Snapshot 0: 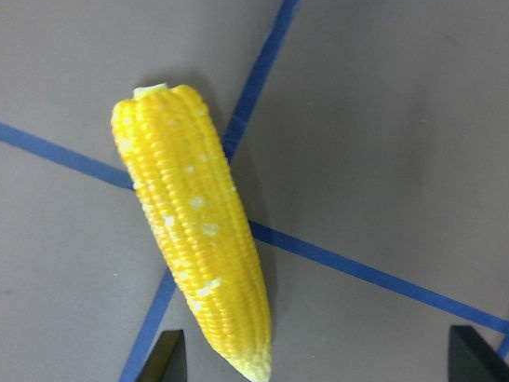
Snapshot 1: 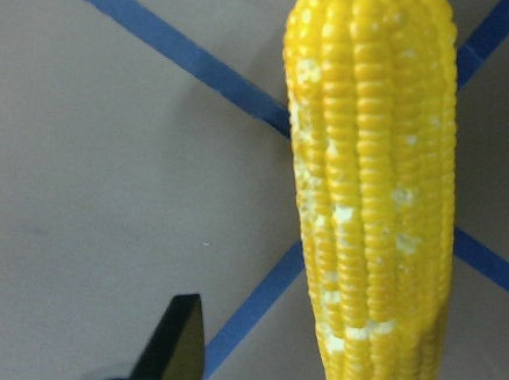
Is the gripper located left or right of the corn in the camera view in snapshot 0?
right
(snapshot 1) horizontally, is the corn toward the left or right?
right
